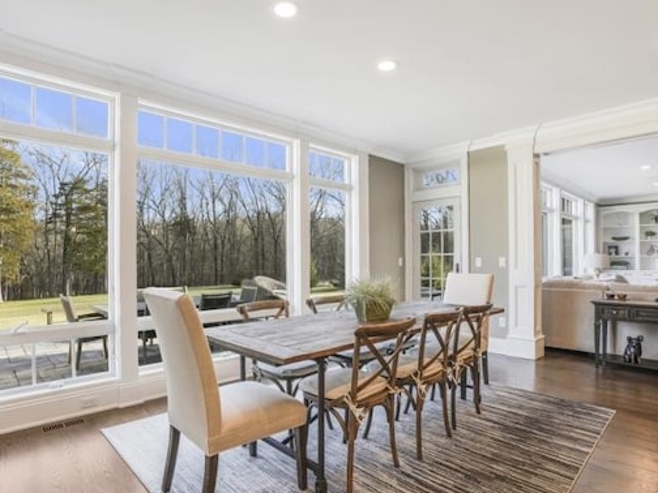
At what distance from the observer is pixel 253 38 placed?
9.59ft

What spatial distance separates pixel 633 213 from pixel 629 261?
1185 mm

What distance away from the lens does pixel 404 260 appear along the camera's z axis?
6280 millimetres

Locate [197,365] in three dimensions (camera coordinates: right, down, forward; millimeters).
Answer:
(-586, 534, 1789)

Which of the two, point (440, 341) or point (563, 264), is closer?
point (440, 341)

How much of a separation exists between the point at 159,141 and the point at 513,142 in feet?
13.5

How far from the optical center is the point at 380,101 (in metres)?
4.15

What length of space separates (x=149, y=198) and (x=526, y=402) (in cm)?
374

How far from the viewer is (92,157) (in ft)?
11.1

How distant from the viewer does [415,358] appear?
2.98m

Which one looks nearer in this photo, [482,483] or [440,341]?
[482,483]

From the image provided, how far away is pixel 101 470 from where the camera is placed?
7.57 feet

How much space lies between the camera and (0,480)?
2169mm

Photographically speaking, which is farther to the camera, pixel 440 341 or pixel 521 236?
pixel 521 236

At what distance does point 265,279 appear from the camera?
15.1ft

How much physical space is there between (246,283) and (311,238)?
3.44ft

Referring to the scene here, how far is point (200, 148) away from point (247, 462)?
2.91m

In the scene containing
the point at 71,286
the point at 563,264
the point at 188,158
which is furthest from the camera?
the point at 563,264

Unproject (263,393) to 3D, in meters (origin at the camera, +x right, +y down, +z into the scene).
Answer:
(-0.36, 0.79, 2.18)

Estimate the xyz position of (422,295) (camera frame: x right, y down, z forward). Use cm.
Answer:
(142, 75, 630)

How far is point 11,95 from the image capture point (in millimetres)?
3005

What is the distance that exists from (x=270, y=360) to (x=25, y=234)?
2384mm

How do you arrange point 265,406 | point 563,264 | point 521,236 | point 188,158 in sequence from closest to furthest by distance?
point 265,406 → point 188,158 → point 521,236 → point 563,264
